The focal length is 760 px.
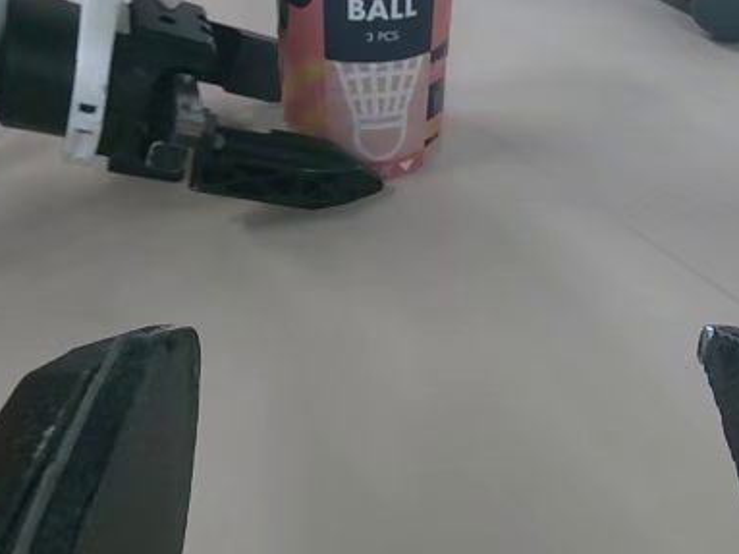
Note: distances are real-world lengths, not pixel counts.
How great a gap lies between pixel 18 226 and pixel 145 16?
93 mm

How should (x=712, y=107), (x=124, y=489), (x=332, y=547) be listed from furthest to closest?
(x=712, y=107)
(x=332, y=547)
(x=124, y=489)

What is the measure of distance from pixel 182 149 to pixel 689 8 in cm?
31.8

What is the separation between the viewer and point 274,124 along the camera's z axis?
13.50 inches

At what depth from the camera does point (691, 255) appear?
27.9cm

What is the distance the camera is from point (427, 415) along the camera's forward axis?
0.223 m

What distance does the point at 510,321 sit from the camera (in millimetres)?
253

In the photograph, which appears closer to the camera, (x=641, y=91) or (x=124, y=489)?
(x=124, y=489)

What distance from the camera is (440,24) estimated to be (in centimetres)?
28.9

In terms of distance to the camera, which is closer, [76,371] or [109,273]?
[76,371]

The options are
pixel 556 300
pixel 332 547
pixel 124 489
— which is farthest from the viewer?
pixel 556 300

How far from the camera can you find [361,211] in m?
0.296

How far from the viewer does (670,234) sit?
28.8 cm

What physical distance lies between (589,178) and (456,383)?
0.422 ft

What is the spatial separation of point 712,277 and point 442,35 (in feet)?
0.443

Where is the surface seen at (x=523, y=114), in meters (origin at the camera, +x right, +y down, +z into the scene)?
(0.072, -0.075, 0.352)

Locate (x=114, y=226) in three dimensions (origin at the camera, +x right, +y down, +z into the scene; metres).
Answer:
(-0.096, -0.019, 0.287)

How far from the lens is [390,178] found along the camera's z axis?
31.3 cm

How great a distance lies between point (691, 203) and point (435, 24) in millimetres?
125

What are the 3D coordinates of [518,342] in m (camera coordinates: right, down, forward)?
(0.048, 0.021, 0.245)

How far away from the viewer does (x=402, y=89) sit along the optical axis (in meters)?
0.292

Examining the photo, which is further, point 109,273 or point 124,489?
point 109,273

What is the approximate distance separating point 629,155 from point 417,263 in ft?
0.395
